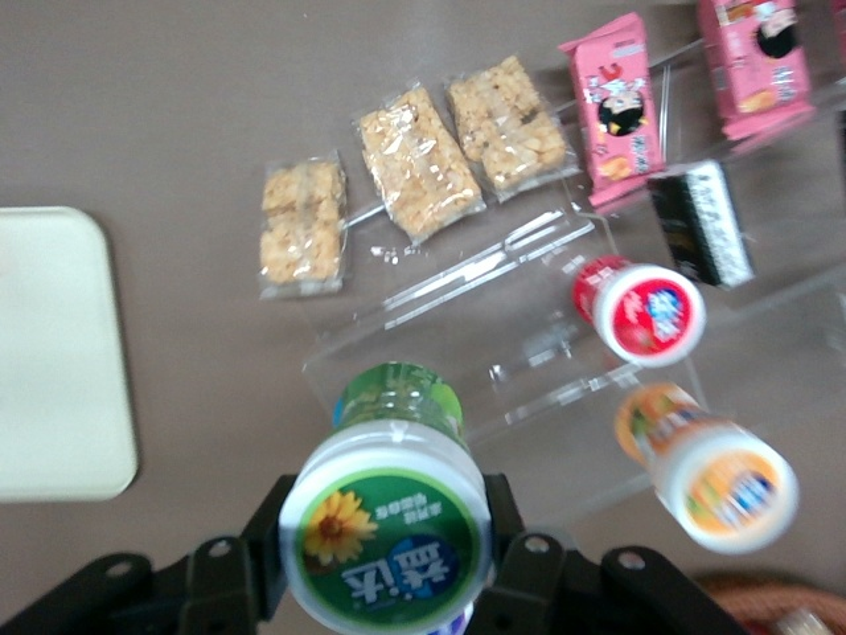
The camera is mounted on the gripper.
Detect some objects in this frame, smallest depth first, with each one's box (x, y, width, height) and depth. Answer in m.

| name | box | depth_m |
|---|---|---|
| black snack box | [648, 160, 107, 128] | 0.295 |
| pink snack package | [698, 0, 115, 140] | 0.348 |
| pink snack package | [559, 13, 105, 195] | 0.350 |
| clear plastic tray | [304, 36, 542, 489] | 0.448 |
| brown woven basket | [709, 583, 137, 52] | 0.463 |
| white plastic tray | [0, 208, 137, 293] | 0.470 |

